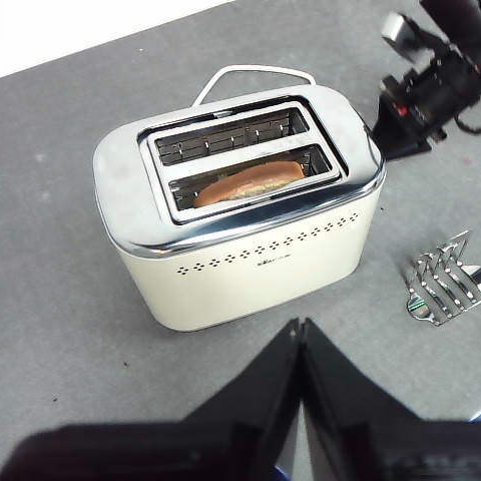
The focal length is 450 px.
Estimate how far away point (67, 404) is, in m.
0.458
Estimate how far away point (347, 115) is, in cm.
43.5
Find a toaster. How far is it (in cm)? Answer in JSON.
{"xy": [210, 265], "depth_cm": 37.8}
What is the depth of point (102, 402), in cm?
46.0
